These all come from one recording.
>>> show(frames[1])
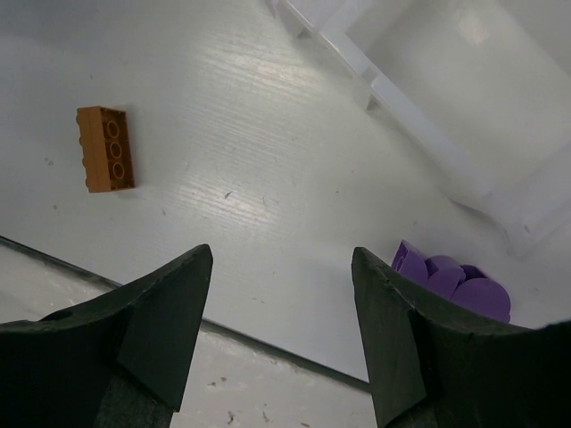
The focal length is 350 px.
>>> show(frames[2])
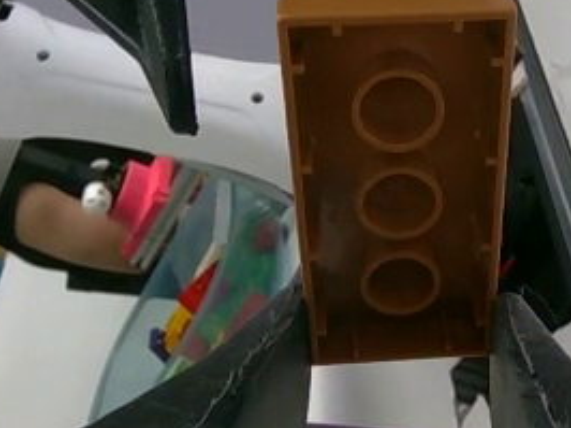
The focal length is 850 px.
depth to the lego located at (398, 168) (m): 0.124
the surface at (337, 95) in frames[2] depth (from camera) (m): 0.121
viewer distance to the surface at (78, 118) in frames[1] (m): 0.258
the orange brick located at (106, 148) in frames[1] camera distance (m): 0.266
